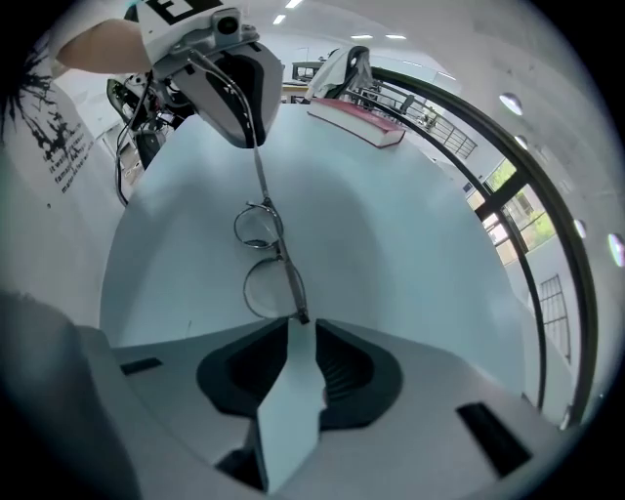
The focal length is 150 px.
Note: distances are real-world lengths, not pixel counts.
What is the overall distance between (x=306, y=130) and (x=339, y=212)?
0.919 feet

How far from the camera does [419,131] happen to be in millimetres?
551

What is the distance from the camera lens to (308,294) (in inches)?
5.66

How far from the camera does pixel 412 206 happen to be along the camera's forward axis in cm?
23.3

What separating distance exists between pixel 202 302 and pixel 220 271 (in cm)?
3.6

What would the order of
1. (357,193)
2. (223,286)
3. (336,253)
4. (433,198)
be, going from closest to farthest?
(223,286) → (336,253) → (357,193) → (433,198)

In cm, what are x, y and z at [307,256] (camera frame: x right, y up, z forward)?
(-0.2, -0.8, 16.2)

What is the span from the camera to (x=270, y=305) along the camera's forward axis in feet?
0.441

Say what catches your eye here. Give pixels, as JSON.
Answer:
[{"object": "glasses", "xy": [266, 263]}]

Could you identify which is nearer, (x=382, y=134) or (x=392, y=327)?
(x=392, y=327)

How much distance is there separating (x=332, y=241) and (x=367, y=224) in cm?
6.3

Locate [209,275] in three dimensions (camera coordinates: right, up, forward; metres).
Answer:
(-0.104, -0.029, 0.137)

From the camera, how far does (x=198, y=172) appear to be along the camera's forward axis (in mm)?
202

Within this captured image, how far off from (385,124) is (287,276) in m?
0.480

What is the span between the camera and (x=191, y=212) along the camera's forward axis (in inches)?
6.54

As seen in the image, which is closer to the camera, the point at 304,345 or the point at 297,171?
the point at 304,345

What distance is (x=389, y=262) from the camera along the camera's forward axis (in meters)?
0.173

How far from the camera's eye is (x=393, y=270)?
0.169m
